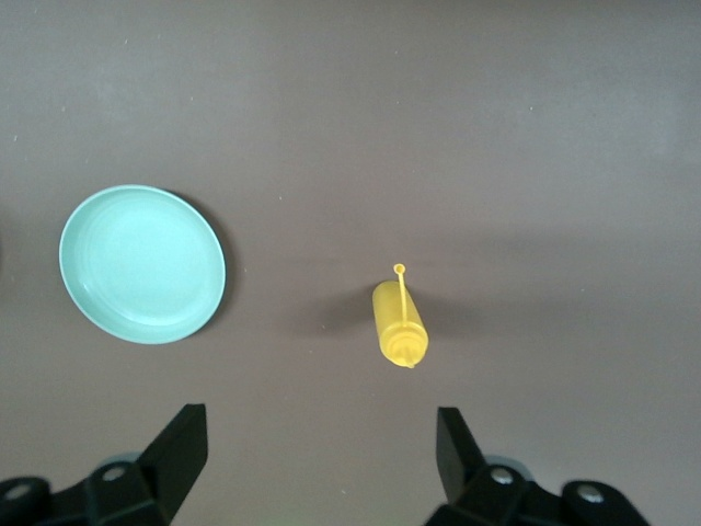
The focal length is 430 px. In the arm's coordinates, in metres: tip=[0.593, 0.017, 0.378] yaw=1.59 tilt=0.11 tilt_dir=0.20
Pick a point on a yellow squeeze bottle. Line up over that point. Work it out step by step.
Yellow squeeze bottle: at (402, 336)
Spot straight below the gripper: (335, 244)
Offset right in the image ≈ 0.065 m
Offset up in the image ≈ -0.065 m
Image right, in the arm's axes = (cos(yaw), sin(yaw)) = (cos(1.59), sin(1.59)) = (-0.019, 1.000)
Image up, in the arm's axes = (-sin(yaw), cos(yaw)) = (-1.000, -0.019)
Move = offset right × image right + offset up × image up = 0.065 × (-0.019, 1.000) + (-0.065) × (-1.000, -0.019) = (0.064, 0.066) m
Goal = tip + move = (0.593, 0.017) + (0.064, 0.066) = (0.657, 0.083) m
Distance to move = √(0.064² + 0.066²) = 0.092 m
Lined up before the move (within 0.02 m)? 0.092 ≥ 0.02, so no
